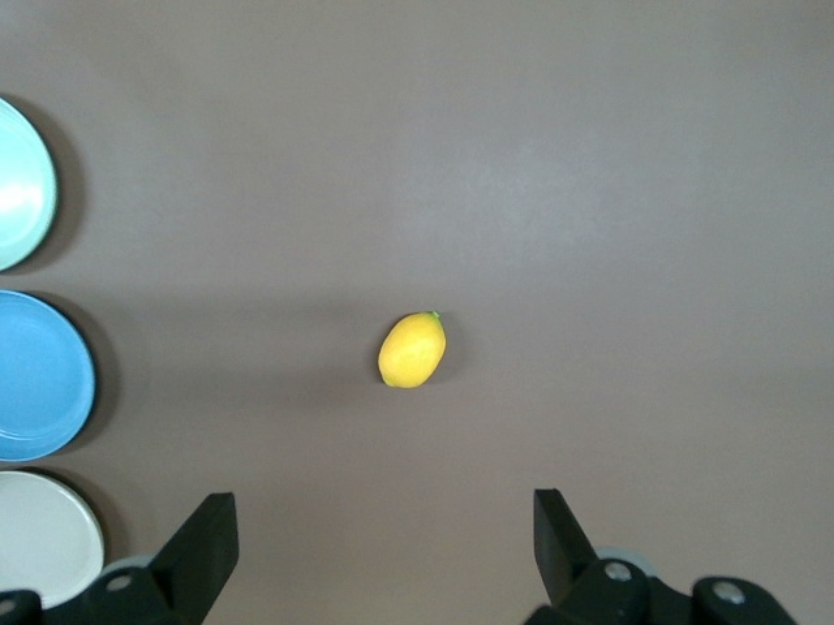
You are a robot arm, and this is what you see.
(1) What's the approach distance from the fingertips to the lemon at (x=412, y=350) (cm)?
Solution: ~35.7 cm
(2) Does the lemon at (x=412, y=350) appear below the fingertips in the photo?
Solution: no
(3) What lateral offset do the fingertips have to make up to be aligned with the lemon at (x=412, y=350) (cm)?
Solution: right: 0.6 cm
